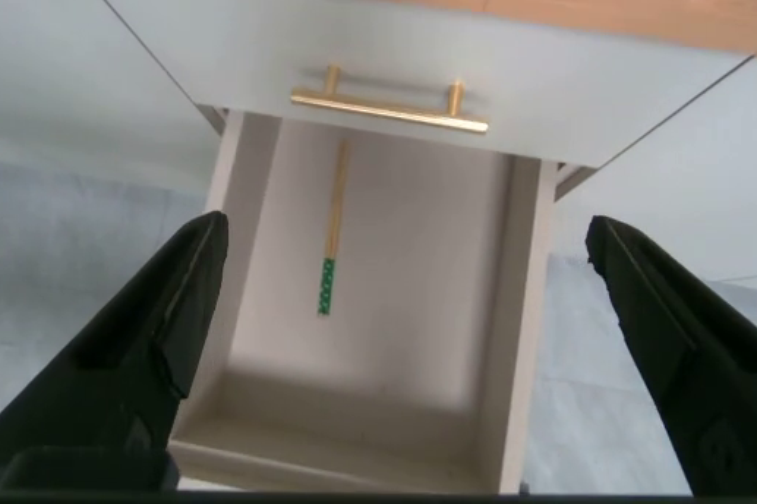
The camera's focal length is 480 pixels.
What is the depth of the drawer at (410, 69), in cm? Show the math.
True size ≈ 38.0 cm
Opposite edges: (129, 25), (673, 112)
Apparent size = √((673 - 129)² + (112 - 25)²) = 551 px
Depth = focal length × true size / apparent size = 480 × 38.0 / 551 = 33.1 cm
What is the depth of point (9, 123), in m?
0.58
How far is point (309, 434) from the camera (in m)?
0.58
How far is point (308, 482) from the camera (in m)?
0.48
